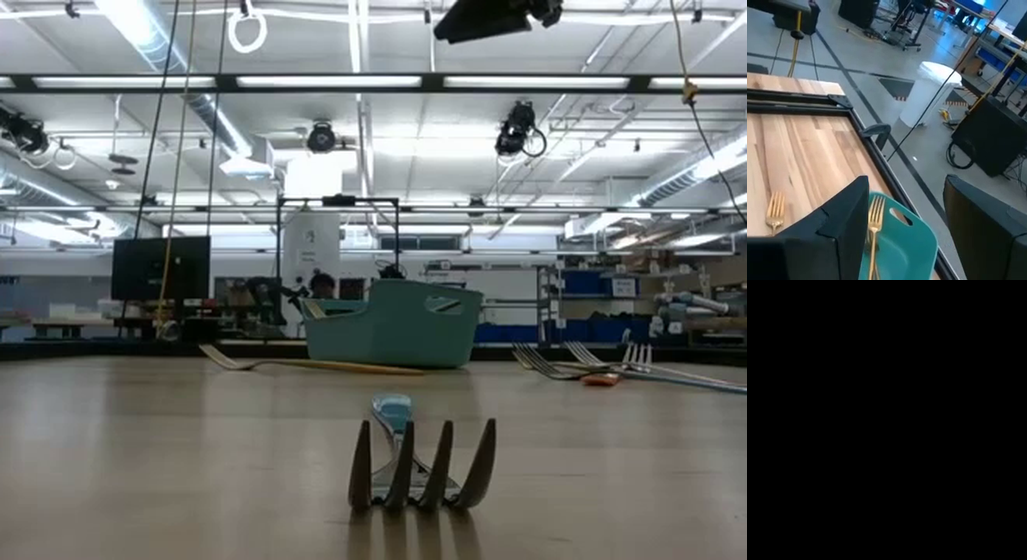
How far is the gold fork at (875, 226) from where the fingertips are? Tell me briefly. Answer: Something like 334mm.
